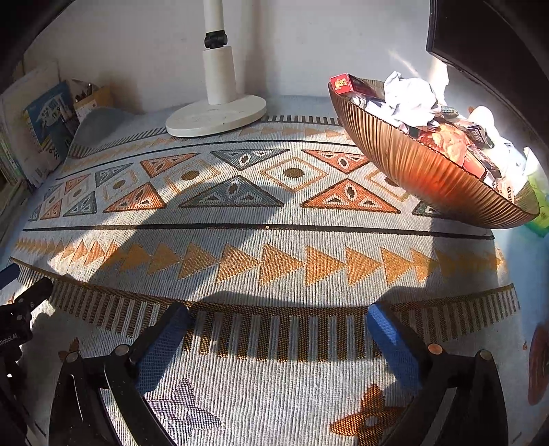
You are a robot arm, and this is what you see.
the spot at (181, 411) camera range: 3.0 inches
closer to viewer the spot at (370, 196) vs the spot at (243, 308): the spot at (243, 308)
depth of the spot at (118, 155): 9.2 inches
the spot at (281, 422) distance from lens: 3.0 inches
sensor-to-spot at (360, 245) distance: 5.4 inches
